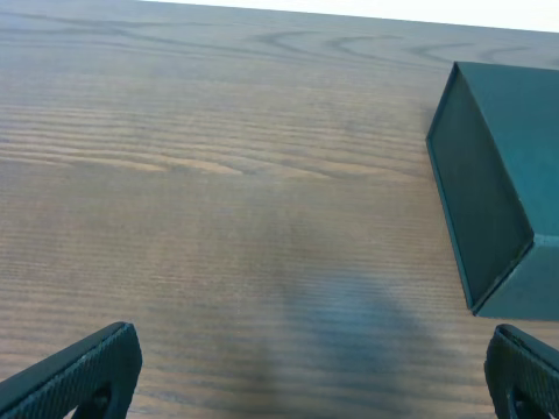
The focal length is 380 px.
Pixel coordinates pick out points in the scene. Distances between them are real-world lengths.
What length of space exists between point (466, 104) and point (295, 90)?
19.0 cm

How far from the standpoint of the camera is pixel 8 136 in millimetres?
342

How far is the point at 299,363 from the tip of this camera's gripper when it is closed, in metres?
0.133

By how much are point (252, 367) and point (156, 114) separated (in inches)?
10.08

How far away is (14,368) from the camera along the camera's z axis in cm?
21.6

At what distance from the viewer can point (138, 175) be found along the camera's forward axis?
314mm

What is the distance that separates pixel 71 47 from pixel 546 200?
0.496 meters

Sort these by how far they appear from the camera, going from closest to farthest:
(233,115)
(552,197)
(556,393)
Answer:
(556,393) → (552,197) → (233,115)

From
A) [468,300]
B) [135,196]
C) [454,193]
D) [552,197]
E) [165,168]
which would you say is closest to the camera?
[552,197]

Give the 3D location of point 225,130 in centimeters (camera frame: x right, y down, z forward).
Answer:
(-4.9, -7.3, 35.4)

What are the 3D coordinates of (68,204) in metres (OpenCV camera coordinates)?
(-0.157, -0.004, 0.293)

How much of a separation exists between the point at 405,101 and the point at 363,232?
0.192 meters

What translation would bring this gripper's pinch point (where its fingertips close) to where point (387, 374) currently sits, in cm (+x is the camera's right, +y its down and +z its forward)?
(5.5, 6.1, 11.7)

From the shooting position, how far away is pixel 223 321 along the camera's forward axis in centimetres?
23.3

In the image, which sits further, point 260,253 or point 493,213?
point 260,253

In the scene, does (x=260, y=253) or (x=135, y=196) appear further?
(x=135, y=196)

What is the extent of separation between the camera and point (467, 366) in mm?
215

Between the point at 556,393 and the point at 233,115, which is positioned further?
the point at 233,115

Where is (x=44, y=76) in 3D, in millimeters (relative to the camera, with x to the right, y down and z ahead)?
(-241, -138, 408)

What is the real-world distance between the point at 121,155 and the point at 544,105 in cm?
32.9

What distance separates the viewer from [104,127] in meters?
0.354

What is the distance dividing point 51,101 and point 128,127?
0.293 ft

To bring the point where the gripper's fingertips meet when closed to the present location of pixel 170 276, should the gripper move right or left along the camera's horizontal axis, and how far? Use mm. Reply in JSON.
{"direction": "left", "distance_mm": 77}

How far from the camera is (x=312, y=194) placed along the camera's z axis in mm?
304

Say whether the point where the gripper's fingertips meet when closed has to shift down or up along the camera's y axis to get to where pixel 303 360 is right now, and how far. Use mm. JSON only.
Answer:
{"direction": "down", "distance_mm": 53}

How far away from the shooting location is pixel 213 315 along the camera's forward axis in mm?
236

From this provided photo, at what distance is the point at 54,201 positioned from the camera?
0.968 feet
